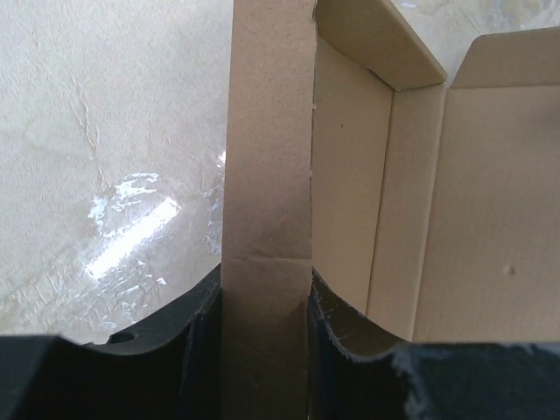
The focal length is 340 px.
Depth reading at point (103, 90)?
~0.188 m
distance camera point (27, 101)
~0.184 m
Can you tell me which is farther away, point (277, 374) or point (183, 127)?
point (183, 127)
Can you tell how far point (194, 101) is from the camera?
~0.193 m
